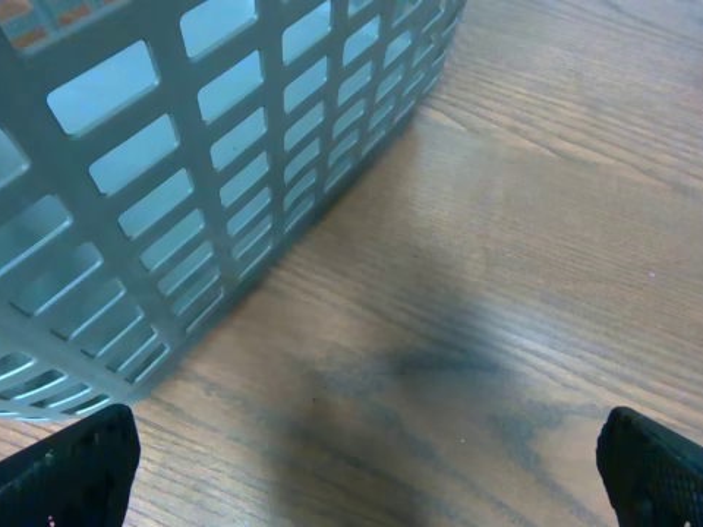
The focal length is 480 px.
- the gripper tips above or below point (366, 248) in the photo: below
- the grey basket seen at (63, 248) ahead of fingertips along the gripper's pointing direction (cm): 4
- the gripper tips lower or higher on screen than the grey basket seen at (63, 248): lower
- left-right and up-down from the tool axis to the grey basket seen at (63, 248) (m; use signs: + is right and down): [-0.08, -0.02]
